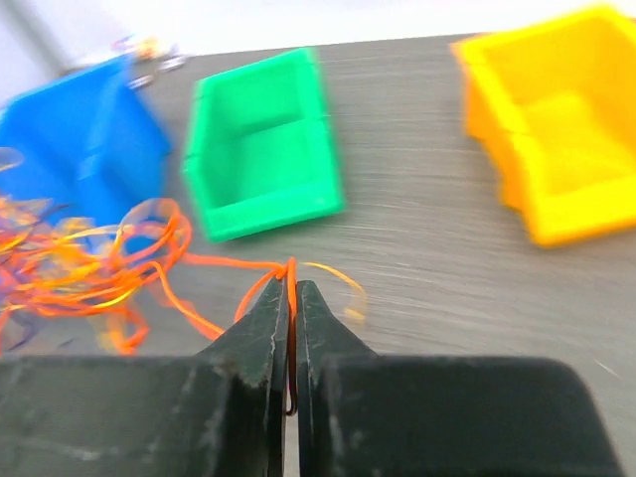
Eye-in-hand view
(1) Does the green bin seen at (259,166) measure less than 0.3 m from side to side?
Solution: yep
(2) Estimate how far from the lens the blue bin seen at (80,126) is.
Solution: 0.510 m from the camera.
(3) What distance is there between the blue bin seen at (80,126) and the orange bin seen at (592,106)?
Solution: Looks like 0.537 m.
